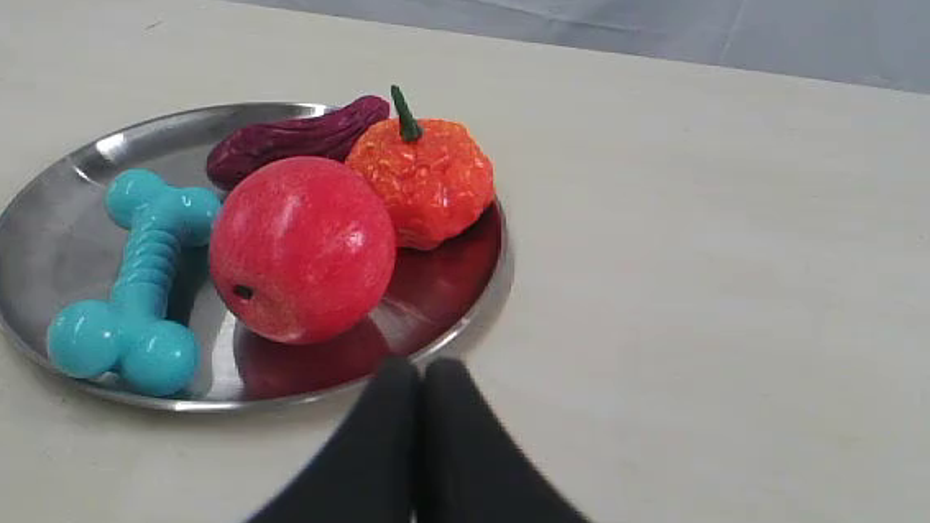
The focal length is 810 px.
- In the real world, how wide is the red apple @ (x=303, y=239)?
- 0.080m
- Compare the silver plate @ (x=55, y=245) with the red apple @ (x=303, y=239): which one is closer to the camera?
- The red apple
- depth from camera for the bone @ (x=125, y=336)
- 0.334m
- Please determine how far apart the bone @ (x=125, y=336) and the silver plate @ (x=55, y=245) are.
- 0.113m
